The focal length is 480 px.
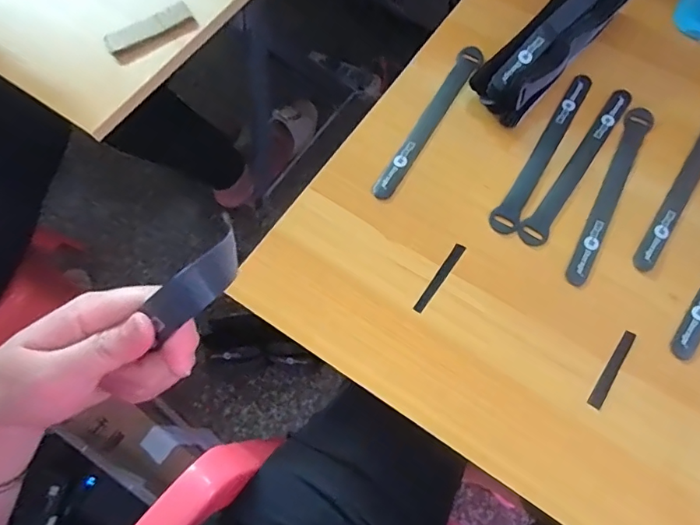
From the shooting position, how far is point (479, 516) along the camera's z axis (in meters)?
0.78

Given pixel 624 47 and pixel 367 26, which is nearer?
pixel 624 47

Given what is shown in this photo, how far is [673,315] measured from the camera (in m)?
0.37

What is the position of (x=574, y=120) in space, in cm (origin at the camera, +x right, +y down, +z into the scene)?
(23.1, -14.7, 45.8)

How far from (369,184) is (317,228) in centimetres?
6.5

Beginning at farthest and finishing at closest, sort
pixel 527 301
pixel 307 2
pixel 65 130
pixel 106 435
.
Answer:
pixel 307 2 > pixel 106 435 > pixel 65 130 > pixel 527 301

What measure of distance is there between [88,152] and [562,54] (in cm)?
104.2

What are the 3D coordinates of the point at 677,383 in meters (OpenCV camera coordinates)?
(0.270, 0.100, 0.354)

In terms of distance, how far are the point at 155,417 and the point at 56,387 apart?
620 millimetres

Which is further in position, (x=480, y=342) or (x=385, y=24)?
(x=385, y=24)

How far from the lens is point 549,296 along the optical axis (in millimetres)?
399

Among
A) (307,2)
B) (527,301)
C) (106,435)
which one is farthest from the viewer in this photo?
(307,2)

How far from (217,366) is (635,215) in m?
0.80

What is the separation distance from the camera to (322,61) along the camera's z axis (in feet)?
4.05

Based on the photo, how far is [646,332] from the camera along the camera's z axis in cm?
36.7

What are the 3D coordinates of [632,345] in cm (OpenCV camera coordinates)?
(23.8, 7.0, 36.6)

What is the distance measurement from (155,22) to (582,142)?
457 millimetres

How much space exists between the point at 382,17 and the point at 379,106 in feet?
2.69

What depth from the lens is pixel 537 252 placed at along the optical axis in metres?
0.41

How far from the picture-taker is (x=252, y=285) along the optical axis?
44.0 centimetres

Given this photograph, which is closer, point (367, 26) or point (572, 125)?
point (572, 125)

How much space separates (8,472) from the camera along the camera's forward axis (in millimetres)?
307

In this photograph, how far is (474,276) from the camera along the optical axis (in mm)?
421
